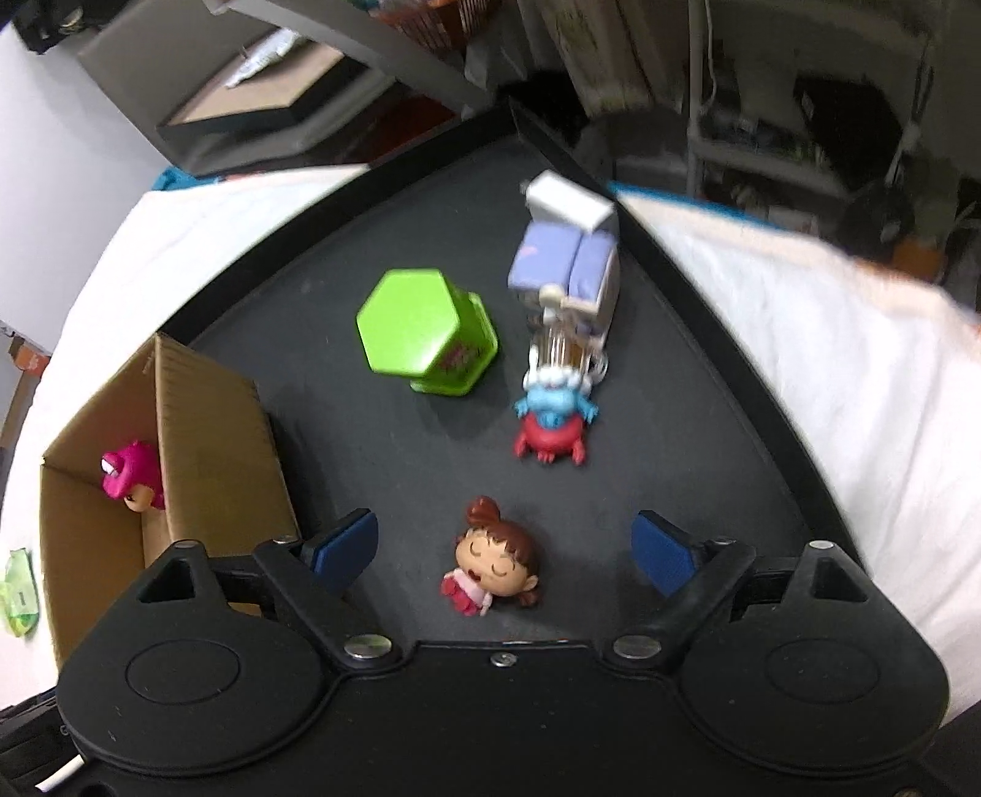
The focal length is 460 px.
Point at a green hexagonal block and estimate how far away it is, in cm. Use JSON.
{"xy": [423, 331], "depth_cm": 18.2}
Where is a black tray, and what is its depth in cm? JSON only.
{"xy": [724, 344], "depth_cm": 17.7}
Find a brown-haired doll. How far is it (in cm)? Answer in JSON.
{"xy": [494, 561], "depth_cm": 16.5}
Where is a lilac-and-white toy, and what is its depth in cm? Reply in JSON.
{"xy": [568, 258], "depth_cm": 18.7}
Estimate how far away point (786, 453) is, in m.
0.160
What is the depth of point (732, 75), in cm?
44.1
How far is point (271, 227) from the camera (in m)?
0.322
